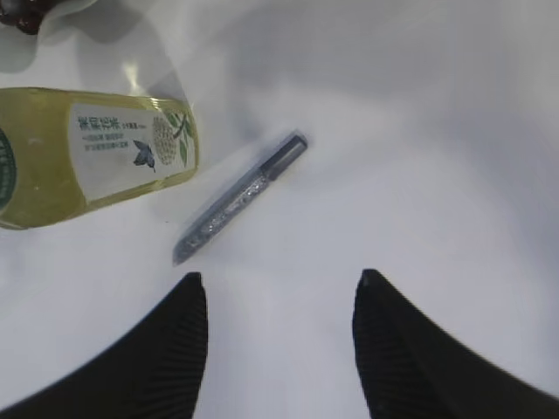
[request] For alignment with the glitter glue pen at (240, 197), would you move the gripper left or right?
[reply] Hmm, left.
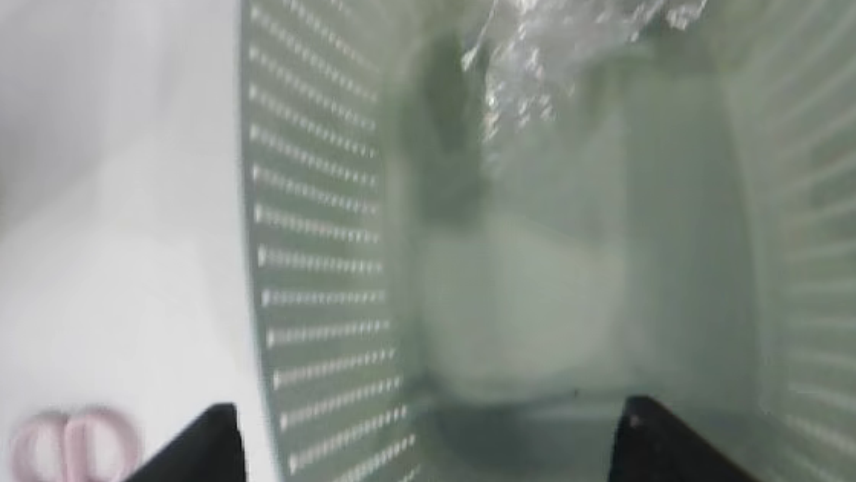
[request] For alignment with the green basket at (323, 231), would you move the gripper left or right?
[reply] Hmm, left.
